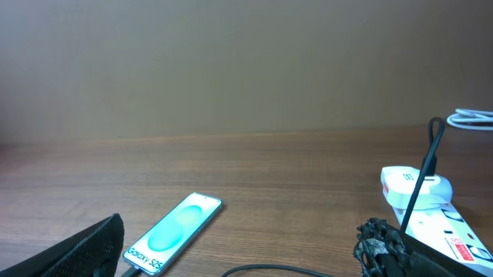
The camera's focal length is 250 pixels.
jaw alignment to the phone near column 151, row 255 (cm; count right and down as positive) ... [-12, 20]
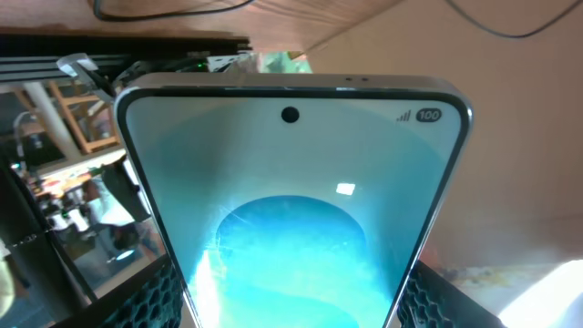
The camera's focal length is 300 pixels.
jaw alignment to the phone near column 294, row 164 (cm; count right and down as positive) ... [0, -4]
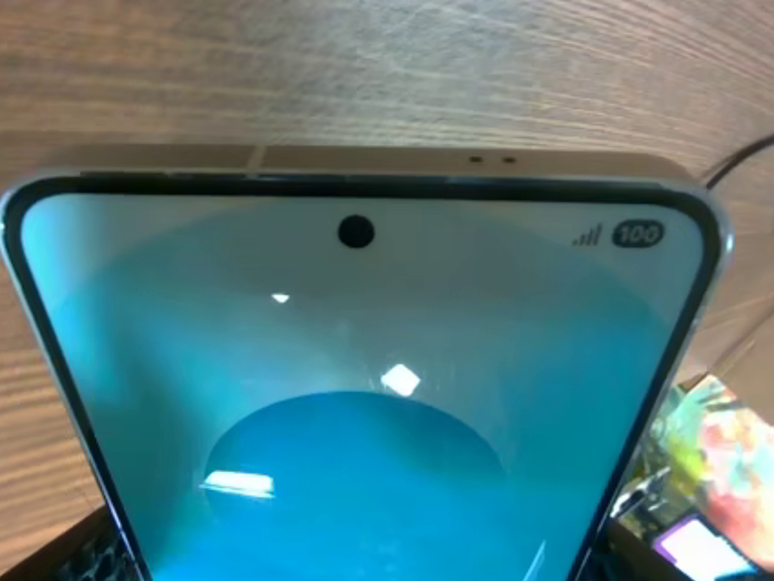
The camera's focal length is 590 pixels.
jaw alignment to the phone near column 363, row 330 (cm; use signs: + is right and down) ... [0, -4]
